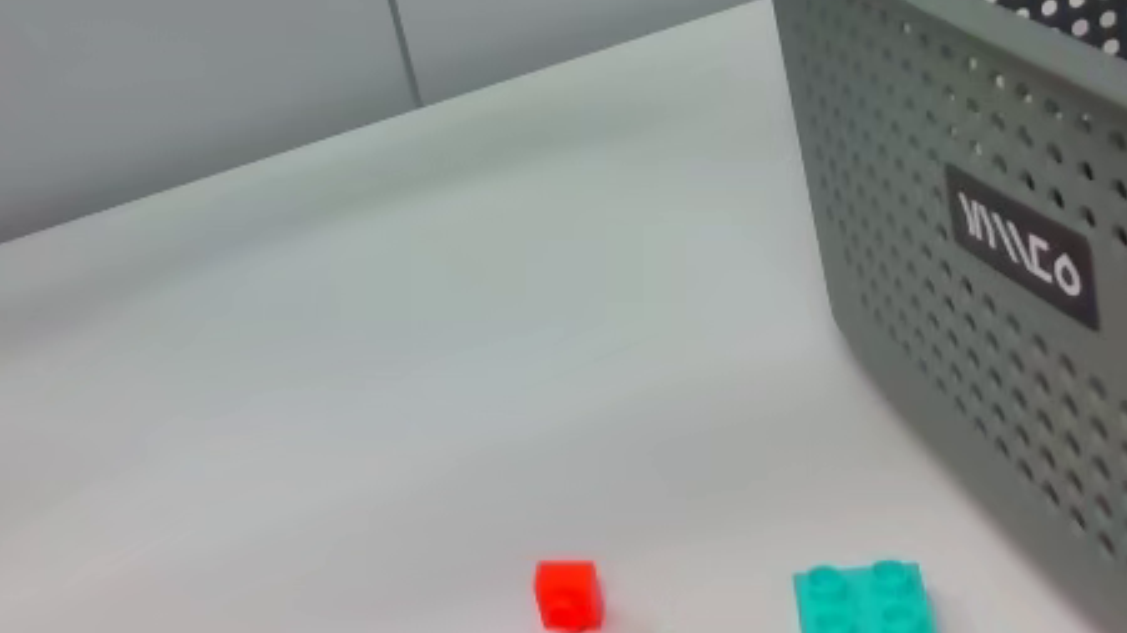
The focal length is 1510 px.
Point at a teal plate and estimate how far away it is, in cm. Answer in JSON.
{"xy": [865, 621], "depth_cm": 37.7}
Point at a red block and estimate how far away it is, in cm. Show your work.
Position in the image: (567, 594)
Edge pixels: (537, 599), (602, 599)
Span in the image = 602 - 537 = 65 px
True span ~ 1.7 cm
Distance = focal length * true span / span in the image = 1510 * 1.7 / 65 = 39.5 cm
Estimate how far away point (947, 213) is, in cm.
37.2
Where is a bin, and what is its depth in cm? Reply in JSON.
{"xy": [967, 71], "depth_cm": 33.8}
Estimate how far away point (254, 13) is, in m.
0.79
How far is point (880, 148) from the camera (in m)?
0.40
